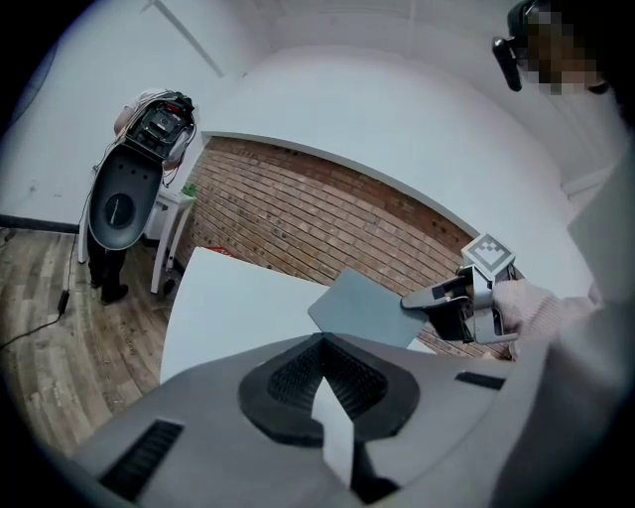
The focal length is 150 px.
(1) How far away from the viewer does the point @ (x=367, y=309) sit?
Solution: ~264mm.
(2) Need depth of the spot at pixel (x=241, y=244) from the camera.
Solution: ~1041mm.
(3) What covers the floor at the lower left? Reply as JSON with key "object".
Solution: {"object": "wood-look planks"}
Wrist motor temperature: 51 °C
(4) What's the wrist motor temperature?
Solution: 51 °C
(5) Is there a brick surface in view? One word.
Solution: Yes
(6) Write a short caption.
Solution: A wide-angle view from a gripper shows a white table, a brick surface and another hand-held device in a white-walled room.
